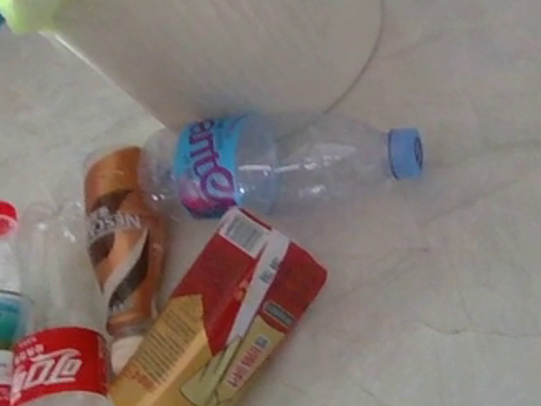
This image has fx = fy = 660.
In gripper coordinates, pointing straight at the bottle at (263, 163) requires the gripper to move down.
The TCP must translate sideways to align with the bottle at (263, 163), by 1.4 centimetres to the left.
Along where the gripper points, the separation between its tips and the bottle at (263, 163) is 30.4 centimetres.
